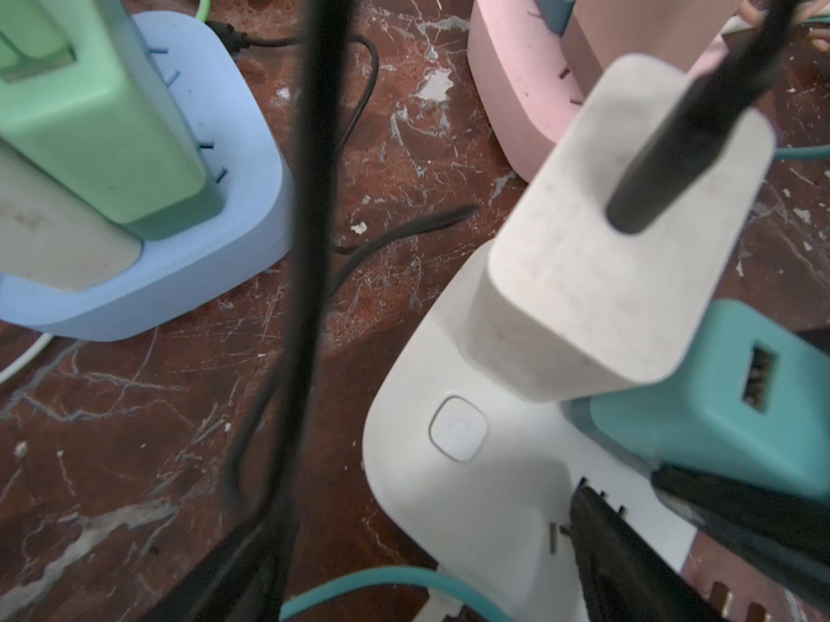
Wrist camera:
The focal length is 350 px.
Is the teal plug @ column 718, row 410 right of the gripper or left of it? right
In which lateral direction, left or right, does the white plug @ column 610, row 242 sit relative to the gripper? right
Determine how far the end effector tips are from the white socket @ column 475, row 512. approx. 1.4 centimetres
